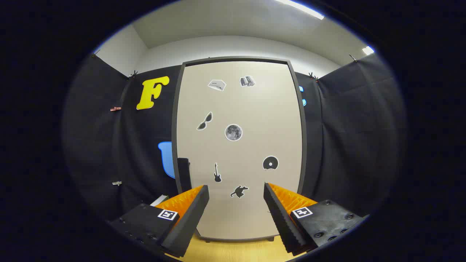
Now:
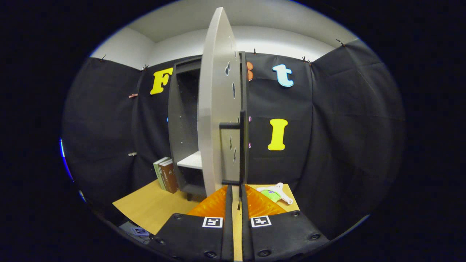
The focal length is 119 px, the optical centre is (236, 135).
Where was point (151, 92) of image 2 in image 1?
[138, 107]
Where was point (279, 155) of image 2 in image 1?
hidden
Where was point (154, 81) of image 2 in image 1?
[143, 92]
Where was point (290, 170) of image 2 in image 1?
hidden
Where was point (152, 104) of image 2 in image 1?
[138, 122]
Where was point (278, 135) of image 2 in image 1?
hidden
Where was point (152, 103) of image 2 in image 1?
[138, 121]
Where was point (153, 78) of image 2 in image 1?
[142, 88]
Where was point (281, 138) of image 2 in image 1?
hidden
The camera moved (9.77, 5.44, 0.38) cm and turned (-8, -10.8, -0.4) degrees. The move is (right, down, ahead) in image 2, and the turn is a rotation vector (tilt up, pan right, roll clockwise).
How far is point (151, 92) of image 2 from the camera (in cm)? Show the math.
Same point in image 1: (138, 107)
Lens distortion: too large to triangulate
Depth by eye: about 74.6 cm
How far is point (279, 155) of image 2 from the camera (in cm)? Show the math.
Same point in image 1: hidden, so can't triangulate
Depth by eye: about 75.1 cm
